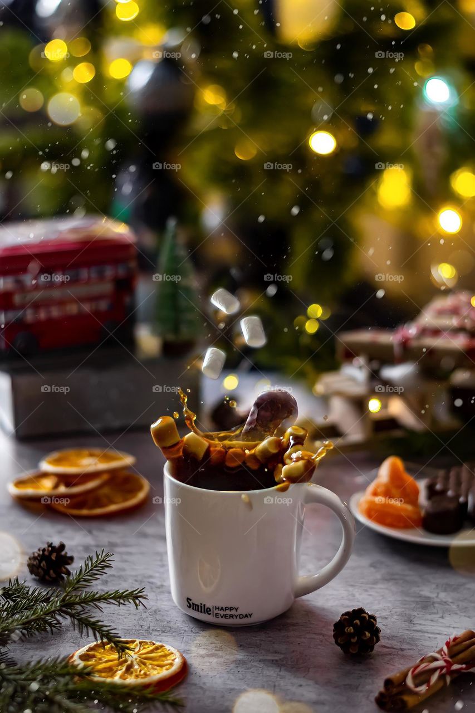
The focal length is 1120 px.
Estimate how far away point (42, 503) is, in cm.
84.0
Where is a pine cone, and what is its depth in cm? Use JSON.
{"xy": [357, 631], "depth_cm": 65.3}
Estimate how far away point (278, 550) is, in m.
0.673
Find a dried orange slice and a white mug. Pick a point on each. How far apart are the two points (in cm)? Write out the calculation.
Dried orange slice: at (132, 664), depth: about 62.8 cm
White mug: at (244, 549), depth: about 66.4 cm
Gap across the image: about 8.6 cm
Depth gap = 66.4 - 62.8 = 3.6 cm
Total distance = sqrt(gap across the image^2 + depth gap^2) = sqrt(8.6^2 + 3.6^2) = 9.3 cm
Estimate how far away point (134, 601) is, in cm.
69.4
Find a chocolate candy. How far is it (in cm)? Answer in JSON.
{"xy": [269, 414], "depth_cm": 70.0}
